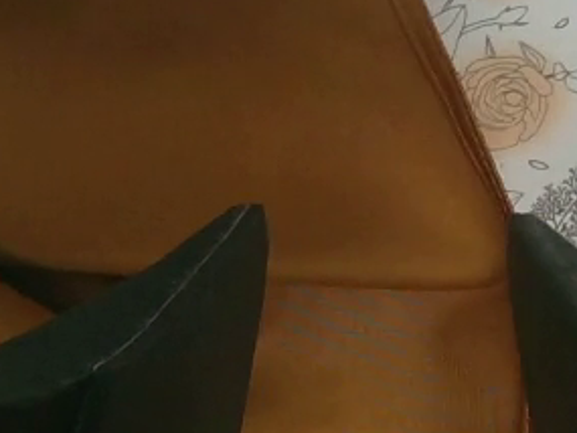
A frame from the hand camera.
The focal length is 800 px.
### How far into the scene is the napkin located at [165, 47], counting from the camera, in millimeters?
181 millimeters

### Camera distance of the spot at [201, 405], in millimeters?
112 millimeters

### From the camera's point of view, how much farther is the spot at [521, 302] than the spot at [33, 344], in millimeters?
46 millimeters

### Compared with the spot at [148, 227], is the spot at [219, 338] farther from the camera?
No

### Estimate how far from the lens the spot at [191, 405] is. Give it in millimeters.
107 millimeters

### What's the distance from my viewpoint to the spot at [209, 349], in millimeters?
116 millimeters

